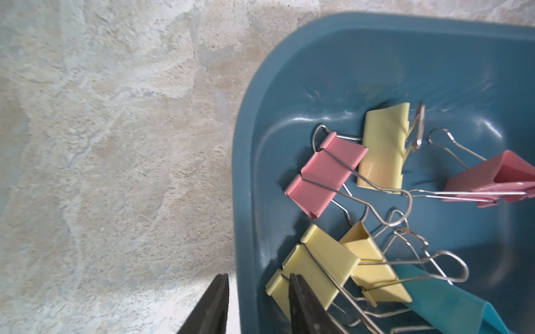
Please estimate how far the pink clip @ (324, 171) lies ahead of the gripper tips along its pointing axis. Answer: Looking down the gripper's axis, the fingertips are behind the pink clip @ (324, 171) by 4.0 centimetres.
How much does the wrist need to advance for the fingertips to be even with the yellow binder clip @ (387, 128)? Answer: Only counting the approach direction, the yellow binder clip @ (387, 128) is forward of the fingertip plane by 4.9 centimetres.
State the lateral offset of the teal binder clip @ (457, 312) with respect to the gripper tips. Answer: Taken left-right from the claw, the teal binder clip @ (457, 312) is located 10.5 centimetres right.
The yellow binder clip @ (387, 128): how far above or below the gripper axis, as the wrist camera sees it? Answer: To bring the jaws onto the yellow binder clip @ (387, 128) vertically in the wrist view, the gripper should travel 5.8 centimetres up.
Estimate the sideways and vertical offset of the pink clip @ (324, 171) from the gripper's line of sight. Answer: The in-plane displacement between the gripper axis and the pink clip @ (324, 171) amounts to 3.7 centimetres right and 3.5 centimetres up.
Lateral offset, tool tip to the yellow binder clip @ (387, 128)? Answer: The left-right offset of the yellow binder clip @ (387, 128) with respect to the end effector is 7.5 centimetres right.
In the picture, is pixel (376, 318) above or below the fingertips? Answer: Pixel (376, 318) appears below the fingertips in the picture.
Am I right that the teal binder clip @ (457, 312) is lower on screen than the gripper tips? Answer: Yes.
